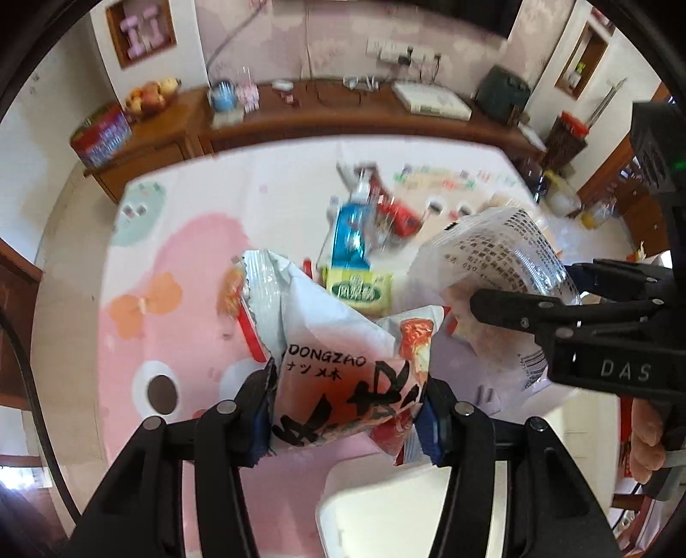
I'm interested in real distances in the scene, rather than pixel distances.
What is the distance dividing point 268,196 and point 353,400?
0.906 ft

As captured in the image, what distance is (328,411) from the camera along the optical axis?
0.273 ft

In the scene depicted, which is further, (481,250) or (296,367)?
(481,250)

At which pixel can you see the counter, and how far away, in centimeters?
(180, 202), 28.6 centimeters

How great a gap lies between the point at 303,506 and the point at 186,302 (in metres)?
0.23

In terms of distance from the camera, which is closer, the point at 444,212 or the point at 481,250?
the point at 481,250

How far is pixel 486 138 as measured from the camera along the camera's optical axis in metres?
0.96

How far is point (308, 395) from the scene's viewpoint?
8.4cm

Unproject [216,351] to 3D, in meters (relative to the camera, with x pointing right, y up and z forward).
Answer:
(-0.119, -0.058, 0.227)

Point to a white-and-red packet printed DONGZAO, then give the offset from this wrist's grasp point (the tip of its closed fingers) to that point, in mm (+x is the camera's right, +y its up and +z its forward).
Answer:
[343,369], offset (1, 9, -47)

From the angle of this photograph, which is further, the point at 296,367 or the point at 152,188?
the point at 152,188

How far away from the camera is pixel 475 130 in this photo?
91.9 cm

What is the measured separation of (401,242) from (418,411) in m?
0.22

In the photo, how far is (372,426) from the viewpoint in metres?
0.09

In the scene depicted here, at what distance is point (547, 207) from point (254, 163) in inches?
72.23

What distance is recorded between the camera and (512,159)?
1.00 meters

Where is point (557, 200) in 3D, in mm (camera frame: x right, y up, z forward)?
(1394, 583, 1202)

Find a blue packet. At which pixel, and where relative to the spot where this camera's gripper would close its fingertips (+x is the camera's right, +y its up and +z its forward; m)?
[350, 234], offset (0.009, 0.090, 0.126)

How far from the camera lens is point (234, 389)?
8.53 inches

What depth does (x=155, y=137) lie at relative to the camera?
606 mm

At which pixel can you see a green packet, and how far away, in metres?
(358, 290), 0.241 metres
